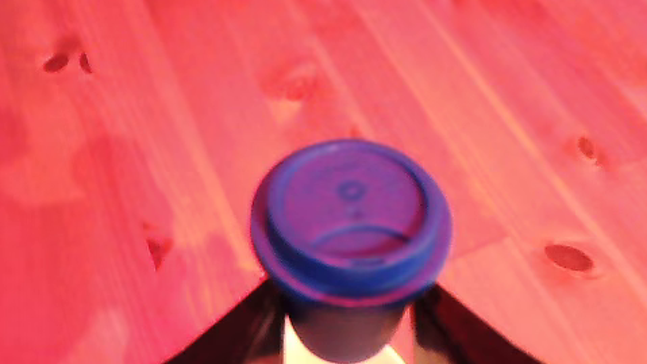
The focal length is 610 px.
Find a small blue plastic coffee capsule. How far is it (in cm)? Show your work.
Pixel: (350, 223)
Edges: (277, 283), (444, 197)
Span in pixels = √((444 − 277)² + (283 − 197)²) = 188 px
Physical span ≈ 3.3 cm
Distance from the camera = focal length × physical span ÷ span in pixels = 610 × 3.3 ÷ 188 = 10.7 cm
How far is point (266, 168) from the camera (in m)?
0.353
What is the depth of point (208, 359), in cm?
9.1
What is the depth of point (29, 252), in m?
0.308
